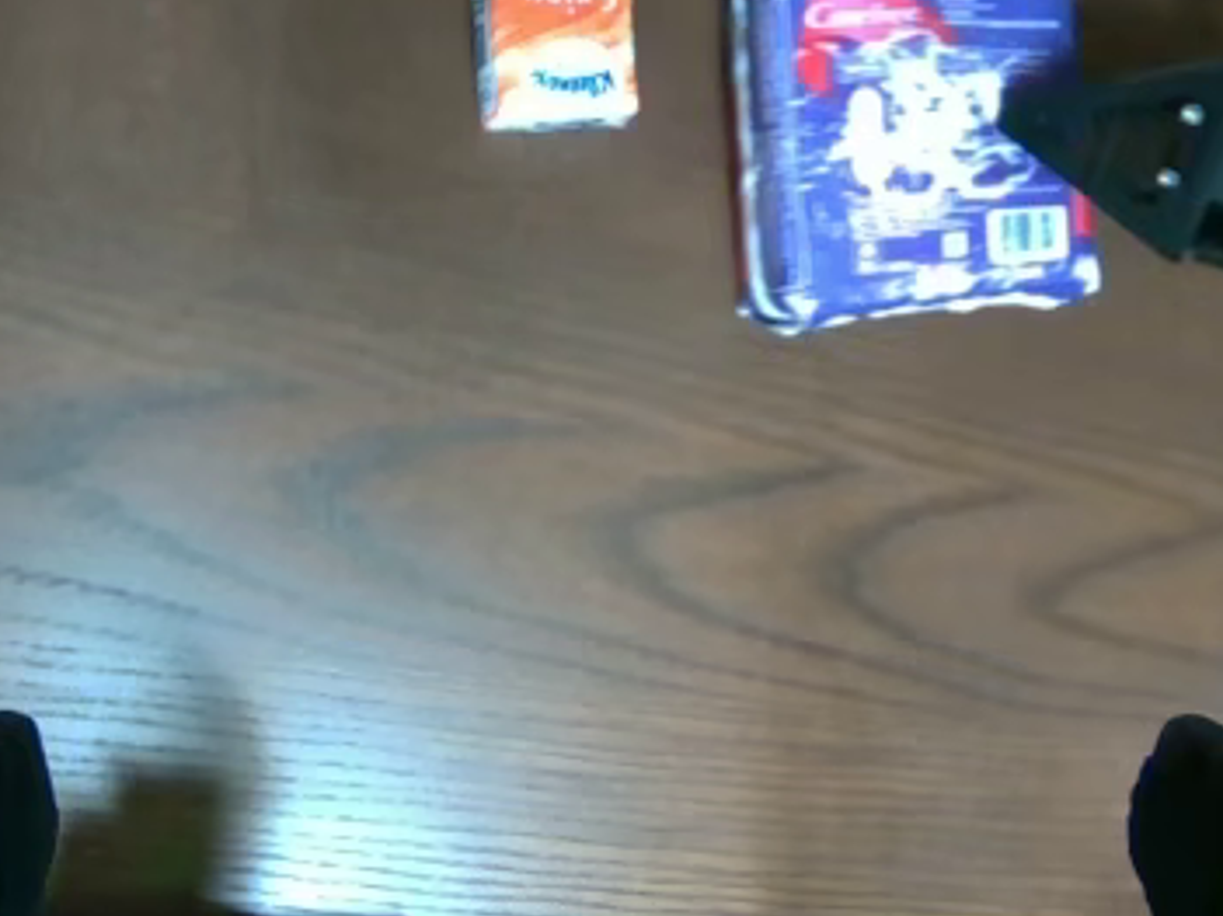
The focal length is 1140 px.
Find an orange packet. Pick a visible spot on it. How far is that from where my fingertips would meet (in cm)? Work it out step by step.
Where the fingertips would meet: pixel (576, 778), depth ≈ 9.5 cm
Orange packet: pixel (555, 29), depth ≈ 38.9 cm
Forward = object depth − fingertip depth = 38.9 − 9.5 = 29.4 cm
Right of the fingertips ≈ -1.0 cm
Down from the fingertips ≈ -15.4 cm
Distance = √(forward² + right² + down²) = √(29.4² + (-1.0)² + (-15.4)²) = 33.2 cm
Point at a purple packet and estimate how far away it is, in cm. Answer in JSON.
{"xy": [911, 217], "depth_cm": 40.3}
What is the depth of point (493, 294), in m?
0.419
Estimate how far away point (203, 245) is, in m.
0.394
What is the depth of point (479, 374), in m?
0.419
